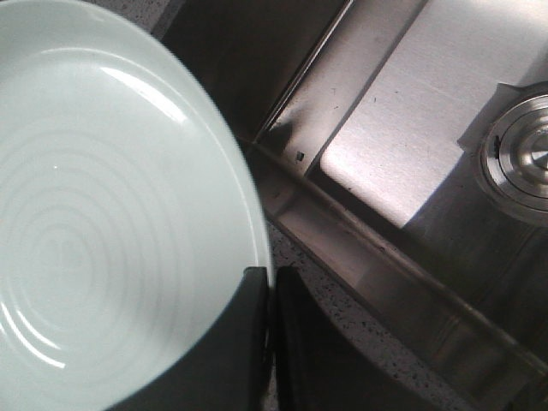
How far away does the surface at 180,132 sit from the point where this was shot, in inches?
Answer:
5.8 inches
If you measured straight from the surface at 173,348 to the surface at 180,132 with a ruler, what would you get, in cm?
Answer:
7.5 centimeters
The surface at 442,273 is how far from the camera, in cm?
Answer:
41.5 centimeters
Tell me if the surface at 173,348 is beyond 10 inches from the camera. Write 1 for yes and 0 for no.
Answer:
0
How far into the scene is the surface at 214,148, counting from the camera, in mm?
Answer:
145 millimeters
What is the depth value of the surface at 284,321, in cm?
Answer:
8.8 centimeters
